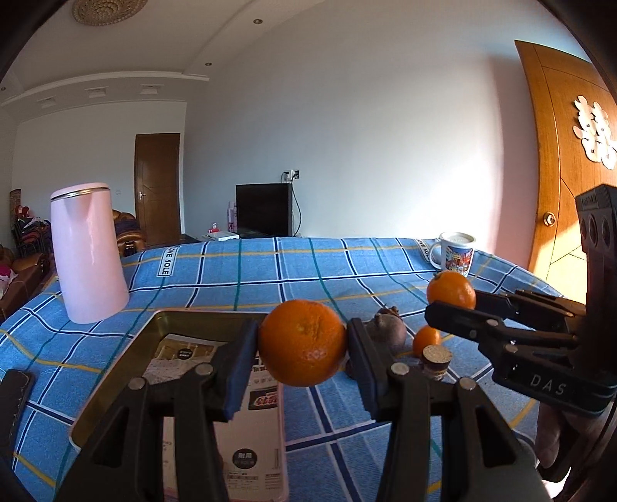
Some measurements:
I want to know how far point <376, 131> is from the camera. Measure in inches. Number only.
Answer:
48.5
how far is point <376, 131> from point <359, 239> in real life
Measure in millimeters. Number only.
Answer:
1066
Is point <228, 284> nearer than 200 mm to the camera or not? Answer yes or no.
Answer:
no
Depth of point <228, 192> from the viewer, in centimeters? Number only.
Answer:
260.6
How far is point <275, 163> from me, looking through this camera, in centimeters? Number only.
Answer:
193.6
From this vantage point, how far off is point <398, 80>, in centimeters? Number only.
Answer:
100.8
